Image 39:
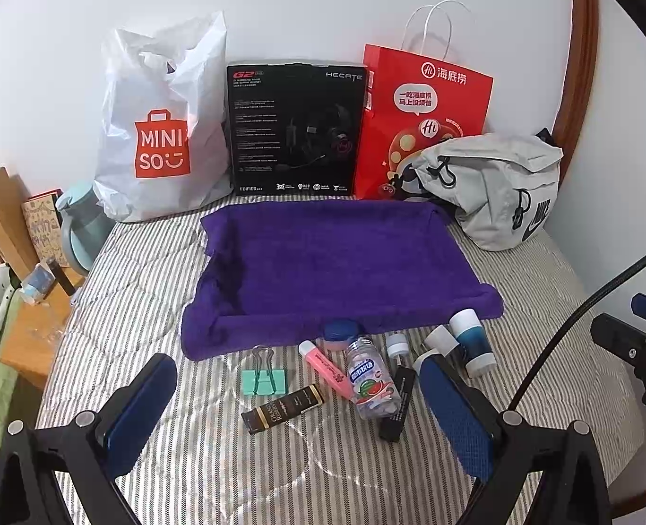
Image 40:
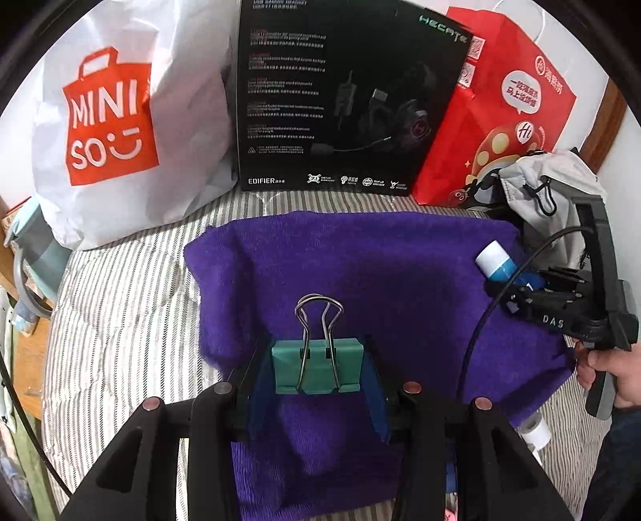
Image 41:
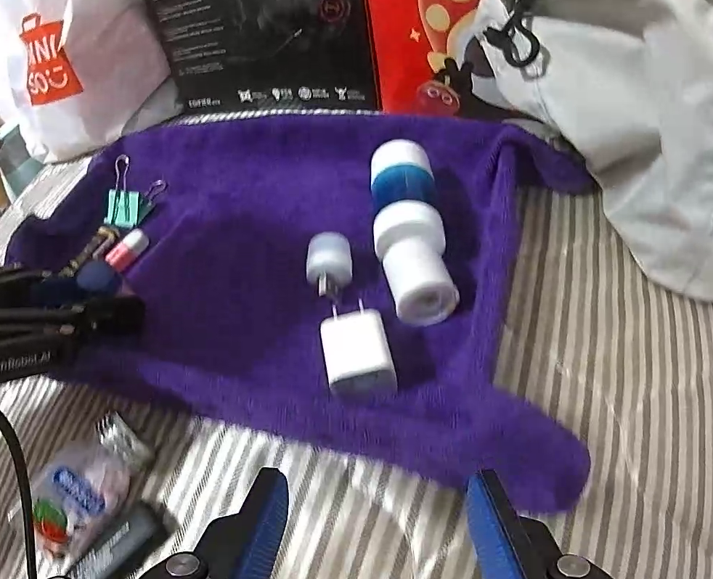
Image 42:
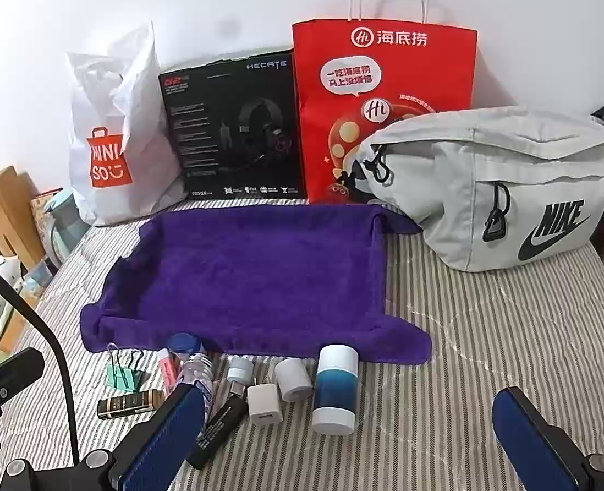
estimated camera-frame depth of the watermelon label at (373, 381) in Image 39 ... 238 mm
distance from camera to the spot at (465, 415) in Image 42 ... 246 mm
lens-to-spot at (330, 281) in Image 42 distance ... 390 mm
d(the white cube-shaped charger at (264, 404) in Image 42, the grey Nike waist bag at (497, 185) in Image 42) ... 311 mm
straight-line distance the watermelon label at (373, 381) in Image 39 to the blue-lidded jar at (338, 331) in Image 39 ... 64 mm
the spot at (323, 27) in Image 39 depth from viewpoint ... 367 mm
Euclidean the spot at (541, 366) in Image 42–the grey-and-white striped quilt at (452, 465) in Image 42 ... 146 mm
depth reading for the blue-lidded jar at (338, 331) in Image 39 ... 282 mm
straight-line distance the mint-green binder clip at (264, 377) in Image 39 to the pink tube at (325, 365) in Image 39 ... 63 mm
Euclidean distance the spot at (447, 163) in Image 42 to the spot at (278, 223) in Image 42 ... 240 mm
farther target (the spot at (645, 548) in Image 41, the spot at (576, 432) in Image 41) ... The spot at (576, 432) in Image 41
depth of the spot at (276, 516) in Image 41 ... 94 mm
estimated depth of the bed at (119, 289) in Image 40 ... 177 mm
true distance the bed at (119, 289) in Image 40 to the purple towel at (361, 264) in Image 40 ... 229 mm
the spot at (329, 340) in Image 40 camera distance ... 107 mm
